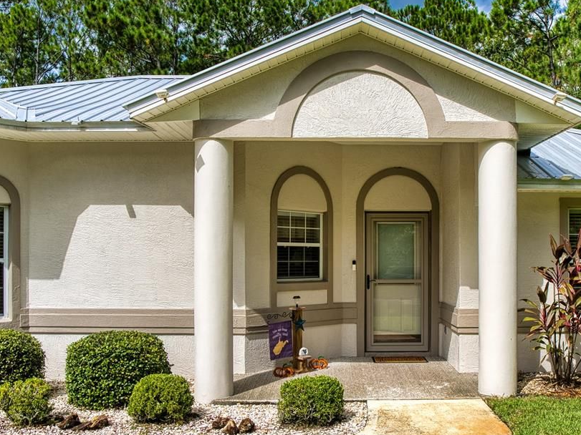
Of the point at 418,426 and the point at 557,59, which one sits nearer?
the point at 418,426

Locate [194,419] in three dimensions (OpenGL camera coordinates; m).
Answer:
(-1.16, -2.45, -6.42)

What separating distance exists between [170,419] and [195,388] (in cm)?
82

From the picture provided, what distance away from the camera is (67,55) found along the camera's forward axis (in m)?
22.7

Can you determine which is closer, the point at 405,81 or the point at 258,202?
the point at 405,81

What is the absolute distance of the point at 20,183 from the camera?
8596 mm

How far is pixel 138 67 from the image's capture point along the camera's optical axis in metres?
21.4

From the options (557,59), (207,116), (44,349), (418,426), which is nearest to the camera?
(418,426)

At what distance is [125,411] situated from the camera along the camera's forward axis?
22.4 ft

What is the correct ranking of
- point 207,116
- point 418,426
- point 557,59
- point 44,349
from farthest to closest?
point 557,59, point 44,349, point 207,116, point 418,426

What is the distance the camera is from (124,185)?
8.60 metres

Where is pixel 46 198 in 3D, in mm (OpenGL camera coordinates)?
(-3904, 302, -8684)

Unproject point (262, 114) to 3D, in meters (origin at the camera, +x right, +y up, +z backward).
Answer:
(-0.37, 1.38, -7.11)

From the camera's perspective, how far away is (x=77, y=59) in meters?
22.3

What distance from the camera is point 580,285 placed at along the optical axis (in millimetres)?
8190

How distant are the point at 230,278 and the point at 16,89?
22.1 feet

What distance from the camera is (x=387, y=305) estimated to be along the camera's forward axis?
9.59 metres

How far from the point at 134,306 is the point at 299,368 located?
2.82 meters

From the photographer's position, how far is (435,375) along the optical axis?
805 cm

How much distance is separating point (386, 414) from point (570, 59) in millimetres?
17246

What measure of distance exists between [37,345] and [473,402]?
6.03 meters

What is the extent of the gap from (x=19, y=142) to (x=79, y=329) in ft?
10.2
